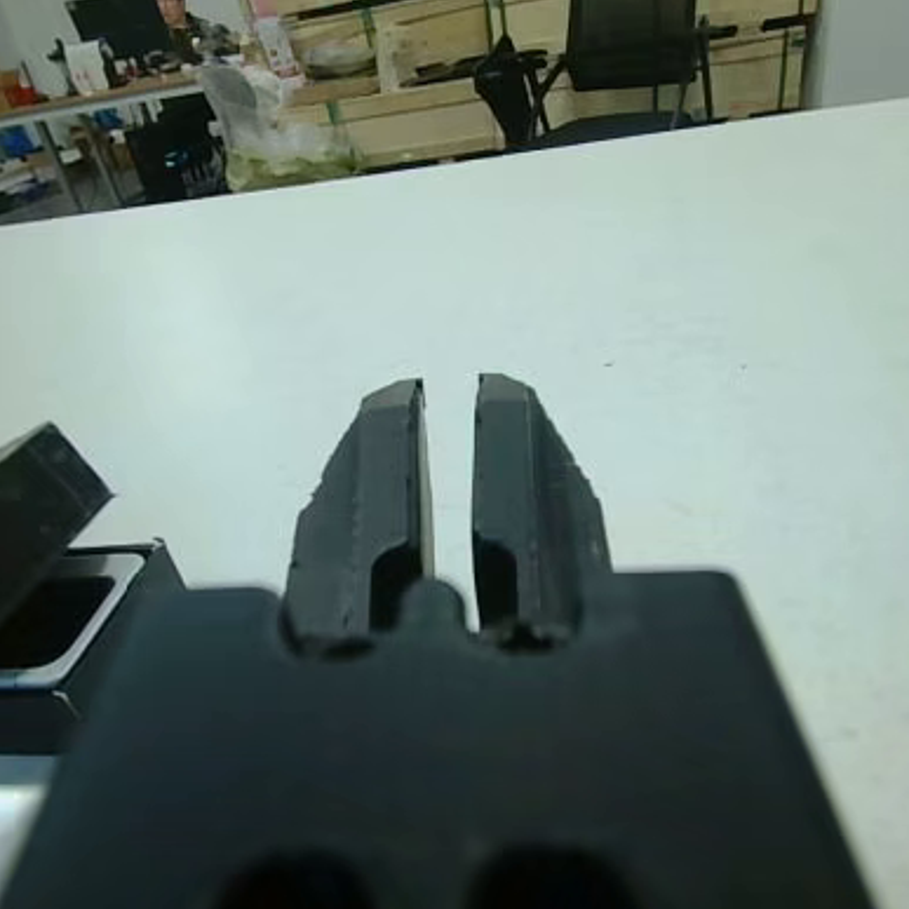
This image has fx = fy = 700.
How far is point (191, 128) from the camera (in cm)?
339.6
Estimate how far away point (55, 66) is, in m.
2.962
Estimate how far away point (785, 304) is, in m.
0.296
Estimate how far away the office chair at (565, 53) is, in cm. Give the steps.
Actual span ≈ 66.9 cm
Edges: (479, 67), (709, 32)
Span in pixels = √((709 − 479)² + (67 − 32)²) = 233 px
Distance from the camera = focal length × actual span / span in pixels = 700 × 66.9 / 233 = 201.0 cm
